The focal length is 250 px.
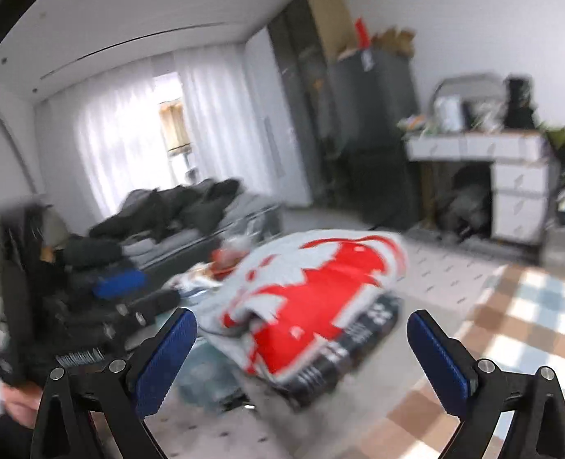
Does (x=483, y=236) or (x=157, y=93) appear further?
(x=157, y=93)

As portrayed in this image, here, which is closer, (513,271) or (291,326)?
(291,326)

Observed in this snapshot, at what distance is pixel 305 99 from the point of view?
84.04 inches

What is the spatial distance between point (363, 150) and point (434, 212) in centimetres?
68.5

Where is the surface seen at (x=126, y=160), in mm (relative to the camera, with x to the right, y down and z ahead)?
(-1689, -742, 2283)

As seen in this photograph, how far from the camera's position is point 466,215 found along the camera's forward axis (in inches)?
50.74

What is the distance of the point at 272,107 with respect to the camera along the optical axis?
258.7 cm

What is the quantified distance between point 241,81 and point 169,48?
1056 mm

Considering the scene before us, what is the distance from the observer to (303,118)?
2.247 metres

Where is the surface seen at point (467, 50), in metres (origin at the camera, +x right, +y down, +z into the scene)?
(1.239, -1.268, 1.064)

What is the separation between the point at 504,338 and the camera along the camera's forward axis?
0.222 m

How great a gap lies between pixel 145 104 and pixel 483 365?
311.1cm

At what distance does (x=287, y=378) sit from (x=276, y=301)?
75 millimetres

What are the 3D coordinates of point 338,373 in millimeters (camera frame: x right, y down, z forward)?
(59, 159, 242)

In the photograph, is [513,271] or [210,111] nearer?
[513,271]

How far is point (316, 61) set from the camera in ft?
6.066

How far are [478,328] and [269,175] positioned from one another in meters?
2.927

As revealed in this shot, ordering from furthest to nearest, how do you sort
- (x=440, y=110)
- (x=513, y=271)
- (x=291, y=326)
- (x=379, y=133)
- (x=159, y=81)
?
1. (x=159, y=81)
2. (x=379, y=133)
3. (x=440, y=110)
4. (x=513, y=271)
5. (x=291, y=326)

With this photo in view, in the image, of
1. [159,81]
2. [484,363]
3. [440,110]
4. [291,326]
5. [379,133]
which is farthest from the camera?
[159,81]

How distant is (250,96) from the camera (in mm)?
2824

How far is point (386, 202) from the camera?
68.25 inches

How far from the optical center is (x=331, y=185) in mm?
2284

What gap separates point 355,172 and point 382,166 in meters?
0.276
